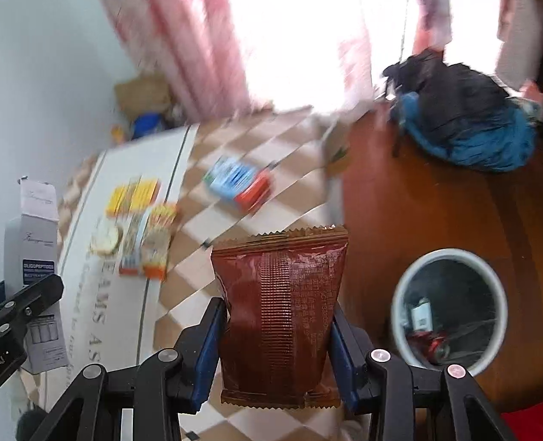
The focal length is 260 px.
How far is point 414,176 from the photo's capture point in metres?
0.811

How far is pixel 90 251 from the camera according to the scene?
0.368 meters

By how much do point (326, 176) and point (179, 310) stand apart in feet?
0.874

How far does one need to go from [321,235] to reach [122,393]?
9.1 cm

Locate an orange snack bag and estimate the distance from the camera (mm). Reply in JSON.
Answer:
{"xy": [147, 242], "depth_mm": 306}

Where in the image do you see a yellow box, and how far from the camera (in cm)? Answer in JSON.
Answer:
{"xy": [136, 201], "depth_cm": 38.9}

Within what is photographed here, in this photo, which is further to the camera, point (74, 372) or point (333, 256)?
point (74, 372)

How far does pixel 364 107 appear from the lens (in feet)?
3.235

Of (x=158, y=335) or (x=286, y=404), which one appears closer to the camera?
(x=286, y=404)

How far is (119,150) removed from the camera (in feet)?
1.635

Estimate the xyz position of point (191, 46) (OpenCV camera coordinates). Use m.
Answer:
(-0.257, -0.571, 0.697)

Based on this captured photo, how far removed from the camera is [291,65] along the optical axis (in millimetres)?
898

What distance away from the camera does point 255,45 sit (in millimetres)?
844

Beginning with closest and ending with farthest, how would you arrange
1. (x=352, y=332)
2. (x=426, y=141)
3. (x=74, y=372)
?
(x=352, y=332)
(x=74, y=372)
(x=426, y=141)

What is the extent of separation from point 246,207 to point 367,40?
32.71 inches

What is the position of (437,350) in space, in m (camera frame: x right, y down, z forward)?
(0.350, 0.267, 0.424)

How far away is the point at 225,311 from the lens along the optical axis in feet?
0.349

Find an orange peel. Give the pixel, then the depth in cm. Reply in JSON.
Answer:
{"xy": [105, 240], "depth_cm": 37.0}

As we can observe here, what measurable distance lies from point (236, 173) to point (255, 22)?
2.545 ft

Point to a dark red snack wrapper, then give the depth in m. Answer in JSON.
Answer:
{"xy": [280, 311], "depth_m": 0.099}

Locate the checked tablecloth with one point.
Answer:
(207,298)

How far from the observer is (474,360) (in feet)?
1.022

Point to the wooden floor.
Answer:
(532, 225)
